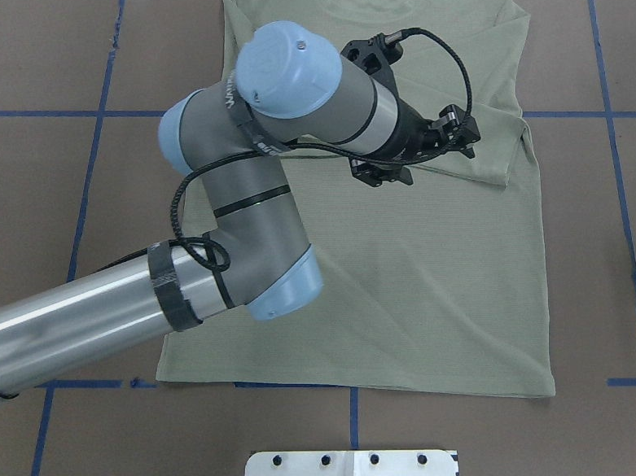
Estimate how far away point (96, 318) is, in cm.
47.7
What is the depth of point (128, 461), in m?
0.719
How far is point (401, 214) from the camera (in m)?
0.843
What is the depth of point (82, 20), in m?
0.951
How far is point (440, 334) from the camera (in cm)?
78.2
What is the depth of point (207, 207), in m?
0.839
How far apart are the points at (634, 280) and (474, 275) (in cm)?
23.0
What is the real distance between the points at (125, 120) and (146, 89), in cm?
5.9
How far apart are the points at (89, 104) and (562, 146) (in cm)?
74.4
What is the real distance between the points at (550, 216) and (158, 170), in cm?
59.1
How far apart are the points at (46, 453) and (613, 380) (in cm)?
74.1
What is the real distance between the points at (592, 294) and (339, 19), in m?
0.587
